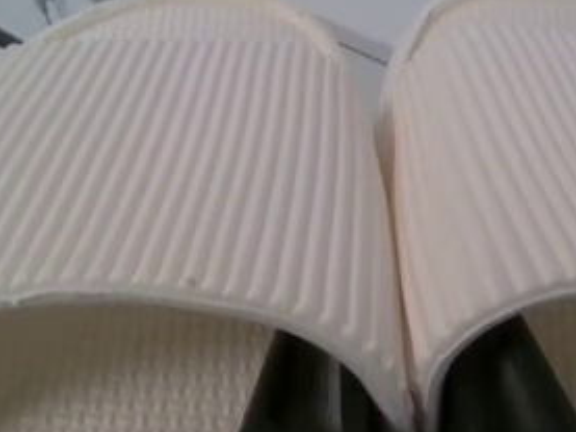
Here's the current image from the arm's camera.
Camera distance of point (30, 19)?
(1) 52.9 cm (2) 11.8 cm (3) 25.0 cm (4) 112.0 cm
(4)
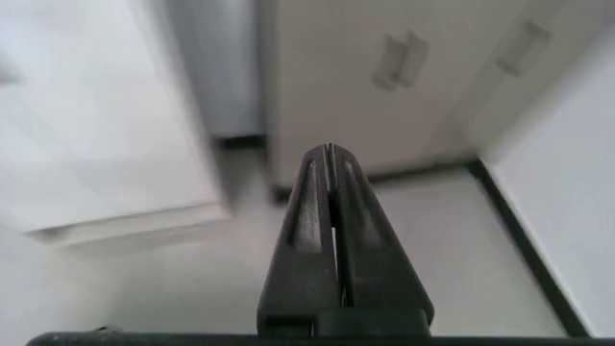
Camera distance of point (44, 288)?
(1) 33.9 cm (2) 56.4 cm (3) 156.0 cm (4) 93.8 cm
(4)
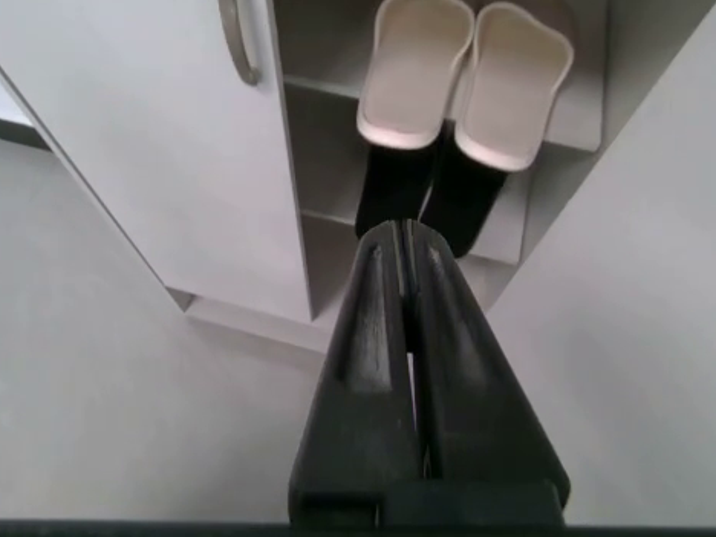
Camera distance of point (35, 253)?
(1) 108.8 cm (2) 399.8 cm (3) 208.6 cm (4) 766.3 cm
(1)
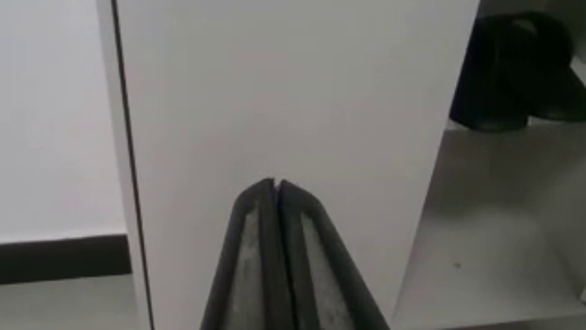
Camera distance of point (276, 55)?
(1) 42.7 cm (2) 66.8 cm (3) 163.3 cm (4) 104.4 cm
(1)
